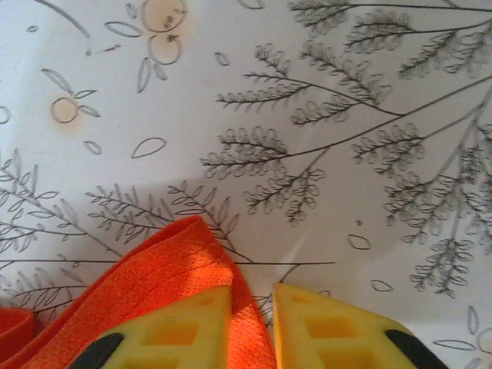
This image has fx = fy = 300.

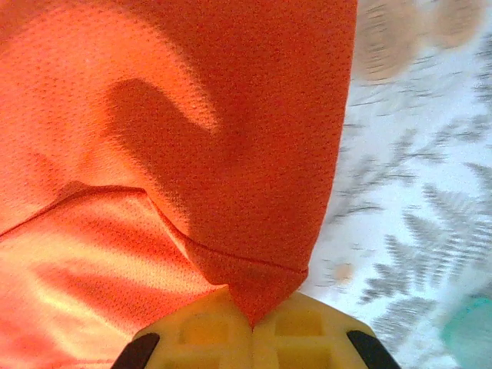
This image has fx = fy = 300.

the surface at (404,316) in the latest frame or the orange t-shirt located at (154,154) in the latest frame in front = The orange t-shirt located at (154,154) in the latest frame.
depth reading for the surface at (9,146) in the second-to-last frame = 10 cm.
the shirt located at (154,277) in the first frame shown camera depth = 9 cm.
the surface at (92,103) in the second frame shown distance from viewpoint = 11 cm.
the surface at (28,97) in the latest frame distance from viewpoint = 10 cm.
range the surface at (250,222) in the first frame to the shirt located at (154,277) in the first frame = 3 cm.
